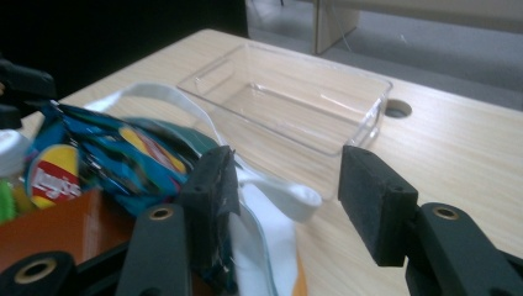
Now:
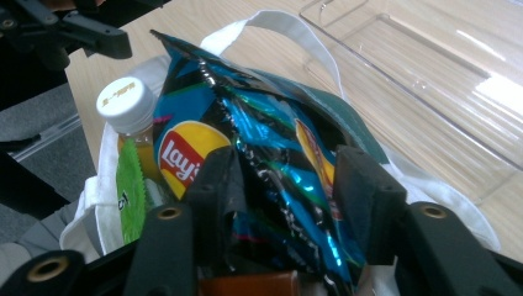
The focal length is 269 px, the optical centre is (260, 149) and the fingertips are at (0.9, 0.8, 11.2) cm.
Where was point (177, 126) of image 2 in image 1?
[45, 156]
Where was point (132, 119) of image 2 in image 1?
[5, 161]
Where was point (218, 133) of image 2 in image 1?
[76, 148]
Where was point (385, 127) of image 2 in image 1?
[259, 158]
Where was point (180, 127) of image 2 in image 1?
[46, 154]
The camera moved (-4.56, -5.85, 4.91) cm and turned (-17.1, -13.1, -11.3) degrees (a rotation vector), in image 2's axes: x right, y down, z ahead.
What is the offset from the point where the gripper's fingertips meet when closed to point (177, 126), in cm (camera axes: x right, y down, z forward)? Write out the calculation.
In image 1: (45, 156)
Lens distortion: small
Corrected for the turn = (45, 156) rotated by (17.1, 13.1, 11.3) degrees = (133, 45)
Parallax in y = 45 - 126 = -81 px
Pixels from centre = 45 - 149 = -104 px
Depth = (focal length × move down - pixels from centre × move ahead) / parallax = (269 × (-5.85) - (-104) × 4.91) / (-81) = (-1573.65 - (-510.64)) / (-81) = -1063.01 / (-81) = 13.1 cm
Right of the camera = (x - centre x) × depth / focal length = (177 - 260) × 13.1 / 269 = -4.0 cm
Down from the camera = (y - centre y) × depth / focal length = (126 - 149) × 13.1 / 269 = -1.1 cm
Offset = (right, down, depth) - fingertips = (-4.0, -1.1, 13.1) - (0.9, 0.8, 11.2) = (-4.9, -1.9, 1.9) cm
Between the fingers? no
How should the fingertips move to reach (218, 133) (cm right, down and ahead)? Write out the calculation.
In image 1: (76, 148)
Lens distortion: small
Corrected for the turn = (76, 148) rotated by (17.1, 13.1, 11.3) degrees = (158, 41)
Parallax in y = 41 - 133 = -92 px
Pixels from centre = 41 - 149 = -108 px
Depth = (focal length × move down - pixels from centre × move ahead) / parallax = (269 × (-5.85) - (-108) × 4.91) / (-92) = (-1573.65 - (-530.28)) / (-92) = -1043.37 / (-92) = 11.3 cm
Right of the camera = (x - centre x) × depth / focal length = (218 - 260) × 11.3 / 269 = -1.8 cm
Down from the camera = (y - centre y) × depth / focal length = (133 - 149) × 11.3 / 269 = -0.7 cm
Offset = (right, down, depth) - fingertips = (-1.8, -0.7, 11.3) - (0.9, 0.8, 11.2) = (-2.7, -1.5, 0.1) cm
Between the fingers? maybe
